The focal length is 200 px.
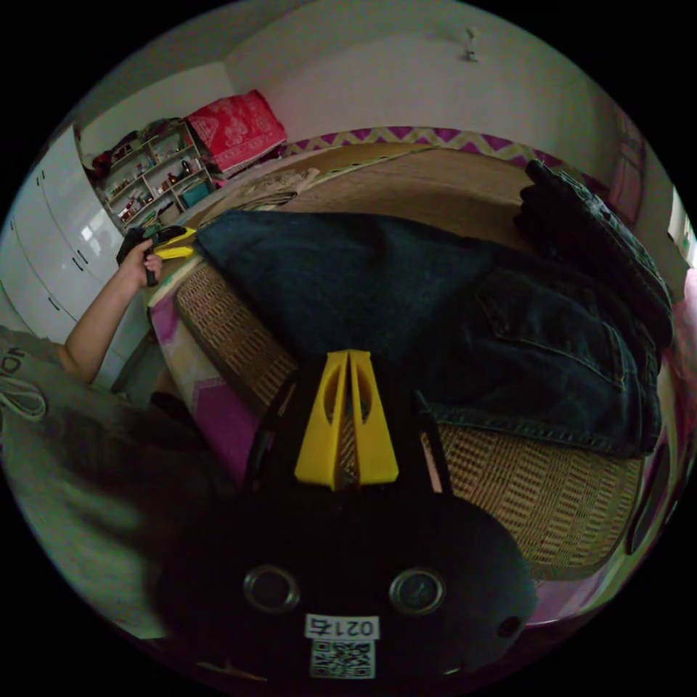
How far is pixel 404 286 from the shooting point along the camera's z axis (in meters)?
0.265

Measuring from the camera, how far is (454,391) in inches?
7.58

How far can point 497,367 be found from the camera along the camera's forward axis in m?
0.185

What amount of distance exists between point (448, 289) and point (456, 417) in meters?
0.169

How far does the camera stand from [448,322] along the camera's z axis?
227mm

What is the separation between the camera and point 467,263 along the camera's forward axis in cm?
27.1

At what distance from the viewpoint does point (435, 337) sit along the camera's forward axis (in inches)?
8.73

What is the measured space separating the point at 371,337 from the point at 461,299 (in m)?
0.131

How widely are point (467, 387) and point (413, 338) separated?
0.262 ft

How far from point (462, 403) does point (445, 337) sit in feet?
0.246

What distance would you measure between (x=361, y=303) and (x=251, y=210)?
0.686 metres

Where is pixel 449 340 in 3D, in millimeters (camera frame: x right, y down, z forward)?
(109, -16, 215)

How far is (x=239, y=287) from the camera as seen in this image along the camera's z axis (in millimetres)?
338

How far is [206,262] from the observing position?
1.502 feet

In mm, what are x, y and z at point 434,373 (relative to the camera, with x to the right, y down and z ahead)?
(86, 20, 205)

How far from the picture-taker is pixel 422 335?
8.94 inches

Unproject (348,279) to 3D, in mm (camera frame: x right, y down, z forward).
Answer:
(-6, -109, 290)

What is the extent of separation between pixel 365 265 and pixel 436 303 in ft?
0.413
